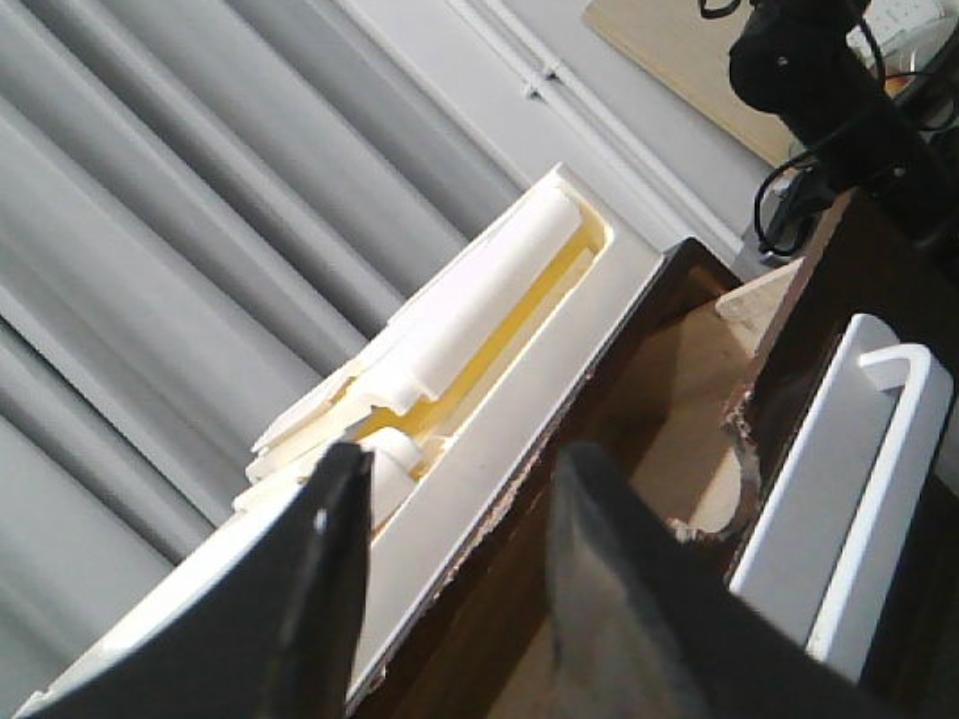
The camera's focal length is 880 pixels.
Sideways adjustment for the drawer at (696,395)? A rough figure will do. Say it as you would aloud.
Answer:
Thirteen centimetres right
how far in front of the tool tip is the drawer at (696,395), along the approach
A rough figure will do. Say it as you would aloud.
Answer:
Thirty-one centimetres
